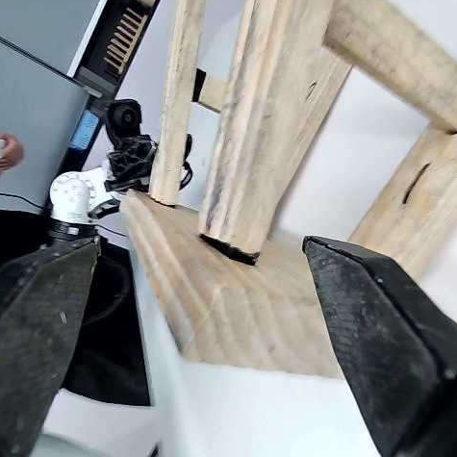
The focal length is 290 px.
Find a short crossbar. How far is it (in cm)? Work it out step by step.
Pixel: (402, 53)
Edge pixels: (383, 85), (422, 31)
Size in pixels = √((422 − 383)² + (85 − 31)²) = 67 px
Real size ≈ 3.1 cm
Depth = focal length × real size ÷ size in pixels = 290 × 3.1 ÷ 67 = 13.4 cm
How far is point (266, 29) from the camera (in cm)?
10.9
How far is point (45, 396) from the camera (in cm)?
6.8
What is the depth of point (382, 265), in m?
0.07
